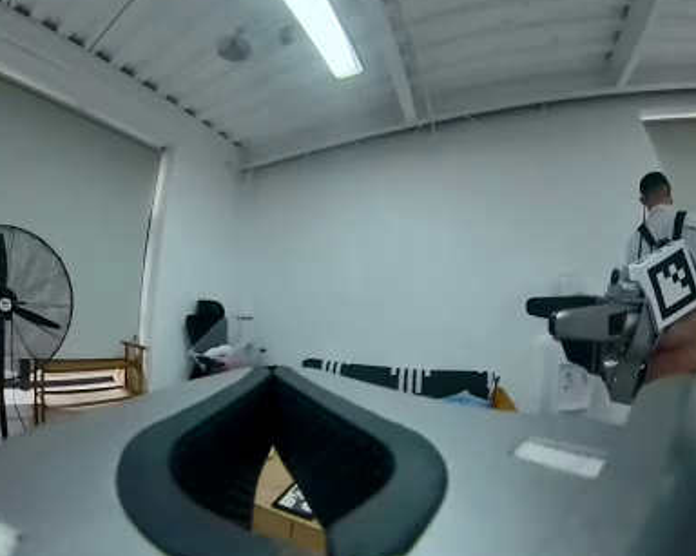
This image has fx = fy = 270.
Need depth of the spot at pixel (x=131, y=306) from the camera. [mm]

Around 1791 millimetres

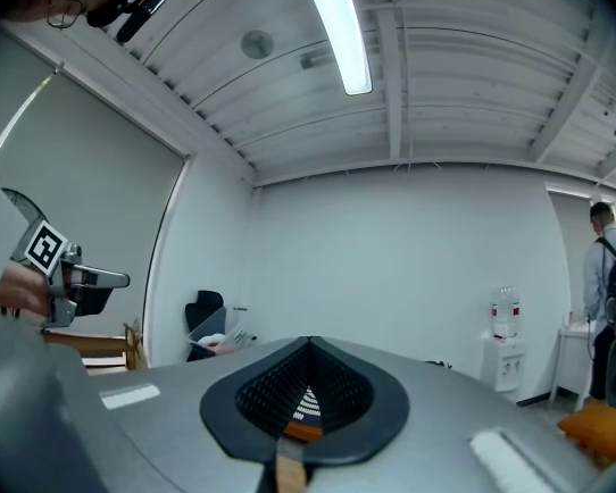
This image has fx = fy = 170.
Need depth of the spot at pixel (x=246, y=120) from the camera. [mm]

Around 1582 millimetres

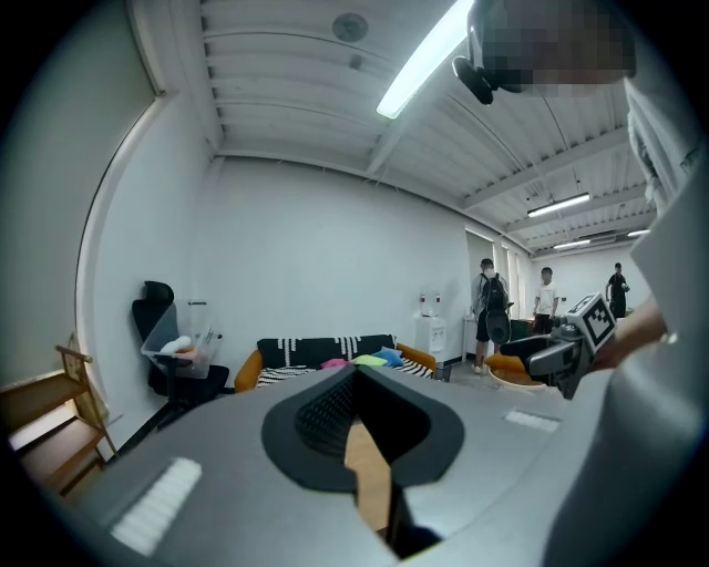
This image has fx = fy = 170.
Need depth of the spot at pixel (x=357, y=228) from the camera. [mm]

Around 2001 millimetres

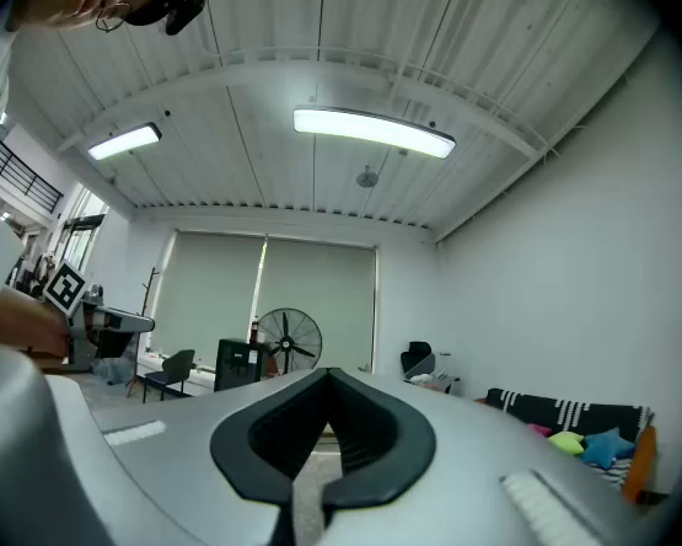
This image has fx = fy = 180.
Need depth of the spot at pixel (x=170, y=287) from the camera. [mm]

Around 2336 millimetres

